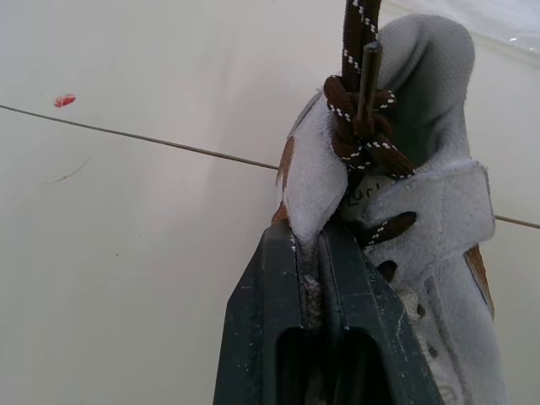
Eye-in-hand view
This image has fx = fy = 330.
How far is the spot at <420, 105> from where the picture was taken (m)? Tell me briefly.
Along the camera's viewing axis, the spot at <420, 105> is 0.095 meters out.
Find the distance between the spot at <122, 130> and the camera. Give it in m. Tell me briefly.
Looking through the camera, the spot at <122, 130> is about 0.140 meters away.
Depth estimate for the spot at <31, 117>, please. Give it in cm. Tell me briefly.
Along the camera's viewing axis, the spot at <31, 117> is 13.7 centimeters out.
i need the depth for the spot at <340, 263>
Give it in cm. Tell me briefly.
The spot at <340, 263> has a depth from the camera of 7.0 centimeters.
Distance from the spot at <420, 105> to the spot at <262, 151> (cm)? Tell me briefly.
The spot at <262, 151> and the spot at <420, 105> sit about 6.8 centimeters from each other.
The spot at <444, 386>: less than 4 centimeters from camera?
no
